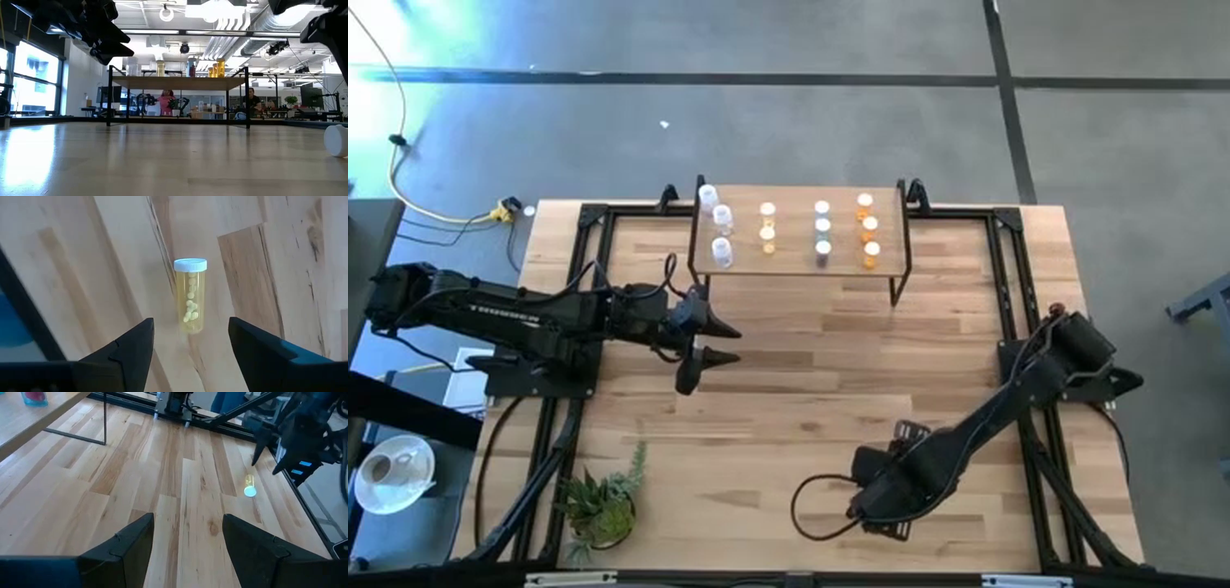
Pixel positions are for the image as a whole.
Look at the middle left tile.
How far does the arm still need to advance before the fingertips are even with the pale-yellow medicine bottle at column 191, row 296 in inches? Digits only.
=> 2.0
